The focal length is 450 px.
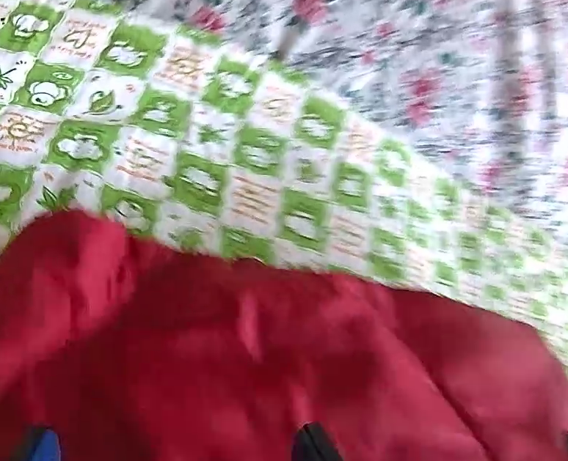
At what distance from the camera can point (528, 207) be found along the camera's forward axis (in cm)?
51.6

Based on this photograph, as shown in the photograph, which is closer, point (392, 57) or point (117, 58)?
point (117, 58)

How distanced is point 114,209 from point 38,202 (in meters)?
0.046

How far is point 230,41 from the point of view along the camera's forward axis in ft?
1.181

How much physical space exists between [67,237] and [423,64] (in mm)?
362

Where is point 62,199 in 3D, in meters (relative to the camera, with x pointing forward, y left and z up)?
(0.244, 0.128, 0.022)

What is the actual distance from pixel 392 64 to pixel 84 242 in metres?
0.342

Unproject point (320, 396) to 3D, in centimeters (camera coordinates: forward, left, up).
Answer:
(13.5, -1.3, -5.1)

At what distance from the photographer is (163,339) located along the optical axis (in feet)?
0.404

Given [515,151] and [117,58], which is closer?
[117,58]

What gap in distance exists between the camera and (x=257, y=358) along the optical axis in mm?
133

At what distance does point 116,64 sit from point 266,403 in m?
0.274

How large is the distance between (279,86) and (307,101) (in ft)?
0.092

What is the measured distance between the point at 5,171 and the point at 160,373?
0.191 metres

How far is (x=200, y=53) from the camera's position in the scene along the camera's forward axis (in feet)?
1.088

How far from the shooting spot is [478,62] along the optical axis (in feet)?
1.263

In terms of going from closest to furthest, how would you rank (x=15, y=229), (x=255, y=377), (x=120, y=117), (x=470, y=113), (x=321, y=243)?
(x=255, y=377), (x=15, y=229), (x=120, y=117), (x=321, y=243), (x=470, y=113)

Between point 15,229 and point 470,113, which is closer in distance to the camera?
point 15,229

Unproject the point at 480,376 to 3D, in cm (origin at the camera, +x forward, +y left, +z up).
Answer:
(19.2, -9.6, -6.2)

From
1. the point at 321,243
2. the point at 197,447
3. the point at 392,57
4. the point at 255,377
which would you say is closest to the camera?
the point at 197,447

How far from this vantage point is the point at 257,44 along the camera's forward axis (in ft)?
1.213

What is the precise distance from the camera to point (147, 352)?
0.388 feet

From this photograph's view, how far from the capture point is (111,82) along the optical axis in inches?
11.84
